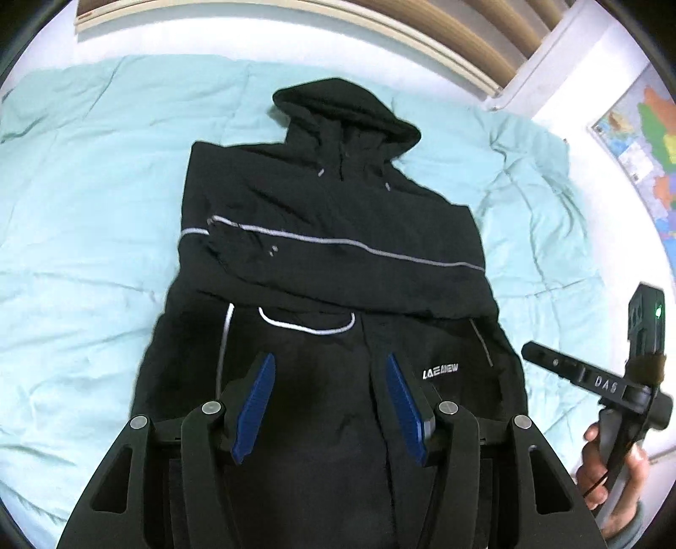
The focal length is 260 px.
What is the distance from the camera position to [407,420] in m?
0.07

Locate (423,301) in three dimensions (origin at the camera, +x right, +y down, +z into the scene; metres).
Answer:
(0.100, 0.018, 0.276)

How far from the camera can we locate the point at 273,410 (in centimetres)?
19.6

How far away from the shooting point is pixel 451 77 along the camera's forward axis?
23.41 inches

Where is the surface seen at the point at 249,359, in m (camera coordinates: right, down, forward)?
(-0.072, 0.065, 0.212)

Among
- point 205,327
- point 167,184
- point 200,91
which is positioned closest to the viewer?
point 205,327

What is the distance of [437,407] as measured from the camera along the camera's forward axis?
0.07m

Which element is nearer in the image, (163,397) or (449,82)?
(163,397)

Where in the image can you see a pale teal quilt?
(85, 210)

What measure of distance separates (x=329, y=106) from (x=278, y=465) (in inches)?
21.46

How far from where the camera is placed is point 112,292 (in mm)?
199

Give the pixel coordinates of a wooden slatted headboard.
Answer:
(444, 38)

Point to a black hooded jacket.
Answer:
(330, 236)

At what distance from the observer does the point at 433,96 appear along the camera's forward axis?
0.66 m

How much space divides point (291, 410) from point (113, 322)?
0.645 feet

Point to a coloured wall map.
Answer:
(646, 139)

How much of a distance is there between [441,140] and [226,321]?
64.6 cm

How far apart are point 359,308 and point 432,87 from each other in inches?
32.98

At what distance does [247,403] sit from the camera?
7.6cm

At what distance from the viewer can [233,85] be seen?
1.332ft

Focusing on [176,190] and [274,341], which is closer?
[274,341]
